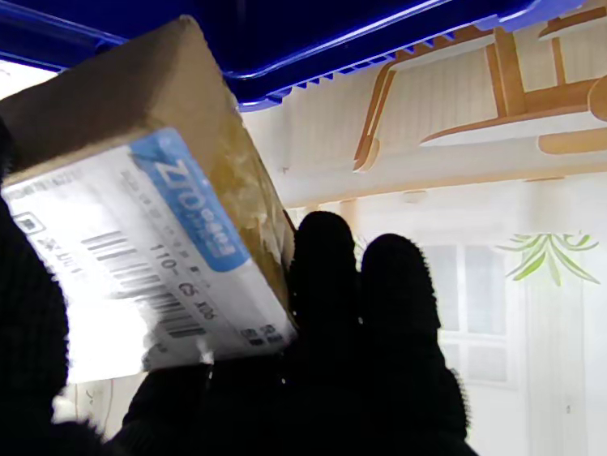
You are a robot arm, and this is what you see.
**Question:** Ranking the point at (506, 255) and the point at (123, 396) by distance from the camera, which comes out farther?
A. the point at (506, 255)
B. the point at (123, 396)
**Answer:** B

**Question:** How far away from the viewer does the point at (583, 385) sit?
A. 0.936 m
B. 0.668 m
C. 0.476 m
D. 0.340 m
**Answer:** C

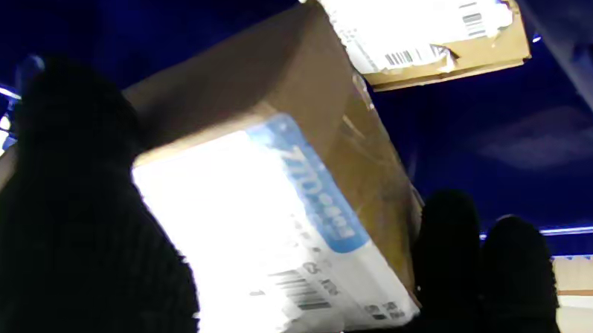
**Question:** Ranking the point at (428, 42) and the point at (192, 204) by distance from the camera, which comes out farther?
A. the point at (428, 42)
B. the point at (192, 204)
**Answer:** A

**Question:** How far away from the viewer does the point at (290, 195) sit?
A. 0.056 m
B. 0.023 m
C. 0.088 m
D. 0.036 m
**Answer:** C

